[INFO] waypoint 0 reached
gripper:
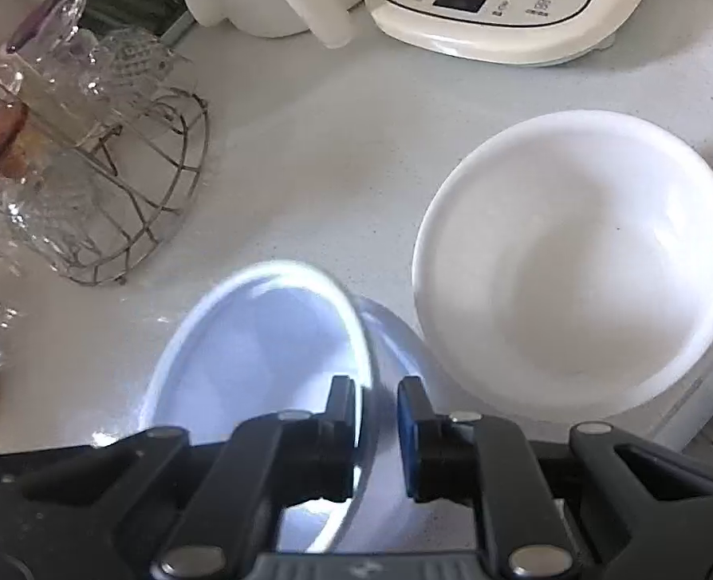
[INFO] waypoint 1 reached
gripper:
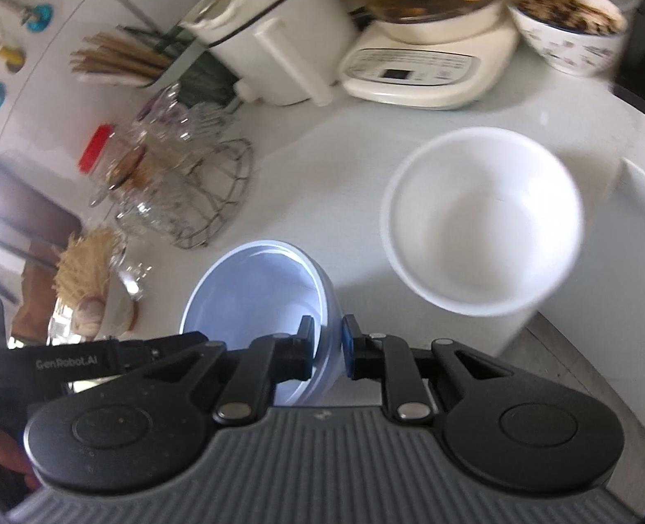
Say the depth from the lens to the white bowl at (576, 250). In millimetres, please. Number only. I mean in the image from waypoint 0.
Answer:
242
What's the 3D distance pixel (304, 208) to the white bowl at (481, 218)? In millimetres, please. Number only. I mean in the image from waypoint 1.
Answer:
160
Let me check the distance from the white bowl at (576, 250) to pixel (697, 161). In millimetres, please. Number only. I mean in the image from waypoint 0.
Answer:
72
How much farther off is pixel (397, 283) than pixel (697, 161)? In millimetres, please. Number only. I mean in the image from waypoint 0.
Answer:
101
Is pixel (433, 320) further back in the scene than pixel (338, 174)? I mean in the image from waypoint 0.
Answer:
Nope
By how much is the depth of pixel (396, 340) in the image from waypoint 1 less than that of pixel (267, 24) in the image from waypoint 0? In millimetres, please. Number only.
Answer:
296
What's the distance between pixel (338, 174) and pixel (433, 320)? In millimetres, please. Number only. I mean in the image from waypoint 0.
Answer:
142
